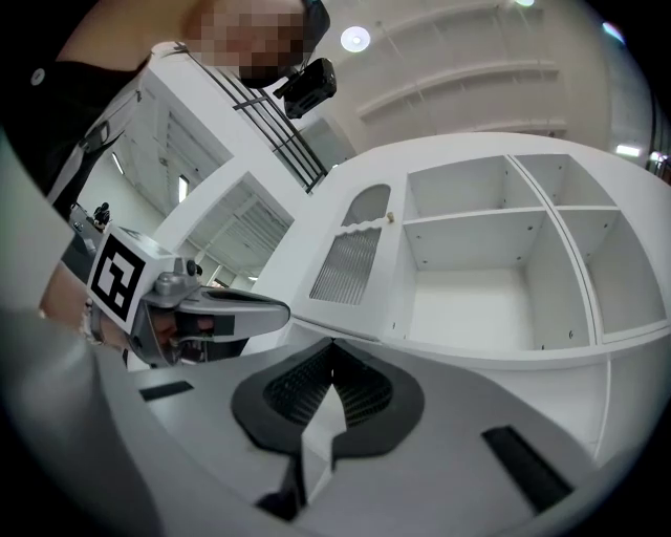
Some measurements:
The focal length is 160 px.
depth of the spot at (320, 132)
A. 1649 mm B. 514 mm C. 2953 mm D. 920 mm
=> C. 2953 mm
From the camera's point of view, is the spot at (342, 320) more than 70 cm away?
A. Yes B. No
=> B. No
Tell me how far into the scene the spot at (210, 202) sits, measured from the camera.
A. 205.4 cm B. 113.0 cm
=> B. 113.0 cm
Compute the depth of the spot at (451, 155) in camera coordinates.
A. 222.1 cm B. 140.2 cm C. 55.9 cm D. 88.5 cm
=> D. 88.5 cm
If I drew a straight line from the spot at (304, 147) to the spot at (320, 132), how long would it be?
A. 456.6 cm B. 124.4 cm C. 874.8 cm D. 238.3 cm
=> B. 124.4 cm
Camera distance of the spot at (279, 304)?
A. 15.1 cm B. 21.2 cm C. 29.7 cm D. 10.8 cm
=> A. 15.1 cm
